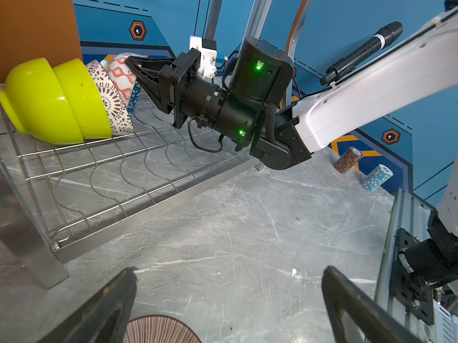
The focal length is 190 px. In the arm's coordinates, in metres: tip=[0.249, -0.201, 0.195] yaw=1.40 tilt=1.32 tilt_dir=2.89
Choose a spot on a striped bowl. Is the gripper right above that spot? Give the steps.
Striped bowl: at (161, 330)
Where the gripper would land: (187, 330)
Gap right in the image ≈ -0.022 m
Gap up in the image ≈ 0.001 m
Image right, in the arm's axes = (cos(yaw), sin(yaw)) = (cos(1.40), sin(1.40)) = (0.170, 0.985)
Image up, in the arm's axes = (-sin(yaw), cos(yaw)) = (-0.985, 0.170)
Move = gap right * image right + gap up * image up = -0.022 * (0.170, 0.985) + 0.001 * (-0.985, 0.170) = (-0.005, -0.021) m
Target = tip + move = (0.249, -0.201) + (-0.005, -0.021) = (0.244, -0.222) m
Distance to move = sqrt((-0.005)^2 + (-0.021)^2) = 0.022 m
Lined up (within 0.02 m)? 0.022 >= 0.02, so no
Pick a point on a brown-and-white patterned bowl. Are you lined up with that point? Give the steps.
Brown-and-white patterned bowl: at (110, 100)
Where the gripper would land: (187, 330)
Gap right in the image ≈ -0.157 m
Gap up in the image ≈ 0.228 m
Image right, in the arm's axes = (cos(yaw), sin(yaw)) = (cos(1.40), sin(1.40)) = (0.170, 0.985)
Image up, in the arm's axes = (-sin(yaw), cos(yaw)) = (-0.985, 0.170)
Move = gap right * image right + gap up * image up = -0.157 * (0.170, 0.985) + 0.228 * (-0.985, 0.170) = (-0.251, -0.116) m
Target = tip + move = (0.249, -0.201) + (-0.251, -0.116) = (-0.002, -0.317) m
Distance to move = sqrt((-0.251)^2 + (-0.116)^2) = 0.277 m
Lined up (within 0.02 m)? 0.277 >= 0.02, so no
